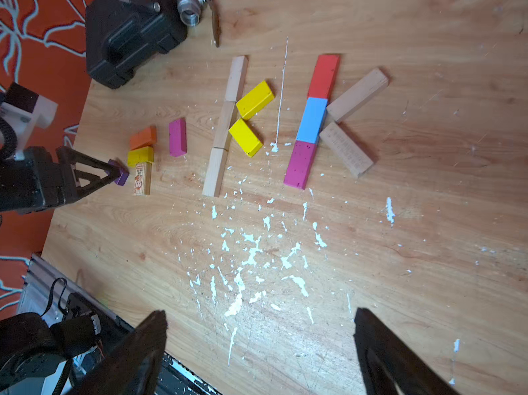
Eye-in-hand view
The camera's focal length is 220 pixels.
- As the wrist camera sees it, which direction, left or right, takes the gripper away from contact with the pale wood block near (355, 160)?
- Left
- Sweeping sideways from the photo's centre, which direction gets you to the pale wood block near (355, 160) before you hit the edge, right or left?
- Right
- Scanning the photo from top to bottom, do you reach the red block near (326, 67) after the pale wood block near (355, 160)?
- No
- Which way should the gripper move sideways to bump into the magenta block near (302, 157), left or right, from the camera's view?
- Right
